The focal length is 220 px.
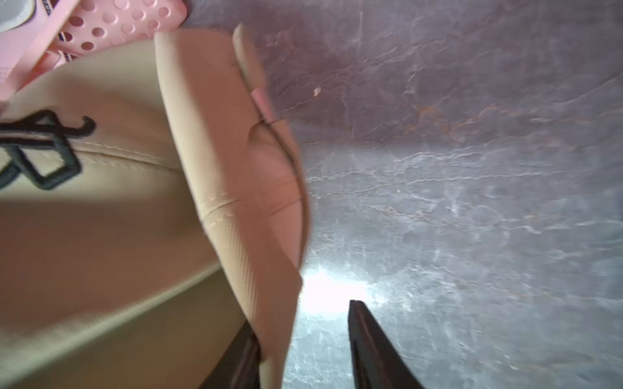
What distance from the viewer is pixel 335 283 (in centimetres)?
21.6

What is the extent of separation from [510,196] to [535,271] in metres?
0.063

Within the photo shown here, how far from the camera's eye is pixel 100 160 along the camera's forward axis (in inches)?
4.33

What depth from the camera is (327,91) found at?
7.84 inches

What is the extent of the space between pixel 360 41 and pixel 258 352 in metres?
0.216

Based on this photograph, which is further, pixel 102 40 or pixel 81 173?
pixel 102 40

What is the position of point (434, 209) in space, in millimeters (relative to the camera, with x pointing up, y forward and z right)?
(-16, 193, 112)

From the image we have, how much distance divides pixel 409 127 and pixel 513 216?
11.1 cm

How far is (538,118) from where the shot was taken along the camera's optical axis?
0.172 metres

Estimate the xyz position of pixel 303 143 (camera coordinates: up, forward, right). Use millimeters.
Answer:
(42, 208, -4)

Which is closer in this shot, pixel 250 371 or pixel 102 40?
pixel 250 371

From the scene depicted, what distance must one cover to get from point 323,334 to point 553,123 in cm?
26.3

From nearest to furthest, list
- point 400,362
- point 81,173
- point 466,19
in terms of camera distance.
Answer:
point 400,362
point 81,173
point 466,19

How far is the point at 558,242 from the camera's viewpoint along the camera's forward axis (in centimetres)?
17.8

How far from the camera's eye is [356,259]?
21.0 centimetres

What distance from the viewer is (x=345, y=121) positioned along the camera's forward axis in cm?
19.9

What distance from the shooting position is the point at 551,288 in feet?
0.598

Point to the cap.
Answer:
(135,236)
